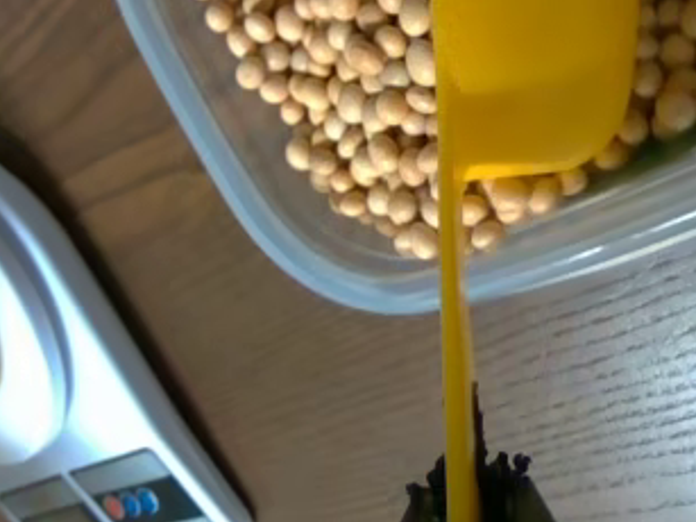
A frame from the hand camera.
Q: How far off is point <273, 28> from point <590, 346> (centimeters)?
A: roughly 12.7 cm
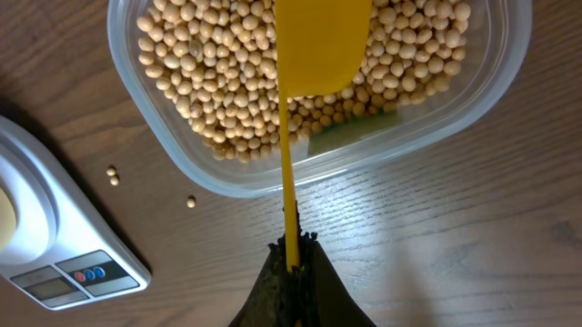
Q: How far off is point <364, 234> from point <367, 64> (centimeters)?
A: roughly 14.2 cm
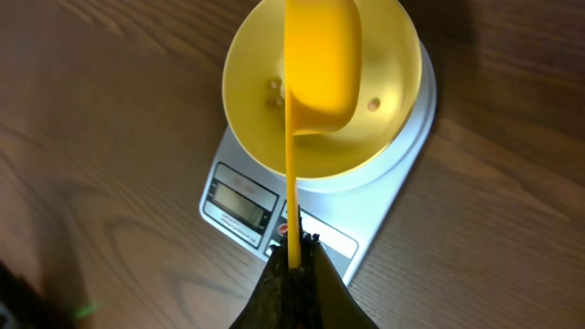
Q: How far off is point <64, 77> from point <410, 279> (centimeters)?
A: roughly 47.1 cm
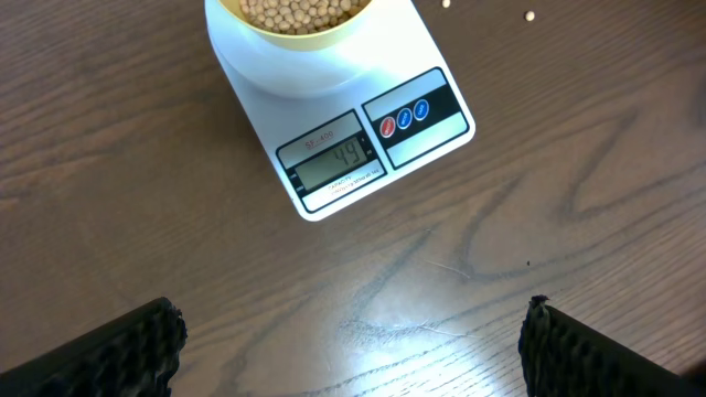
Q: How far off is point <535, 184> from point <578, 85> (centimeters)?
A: roughly 9.1 cm
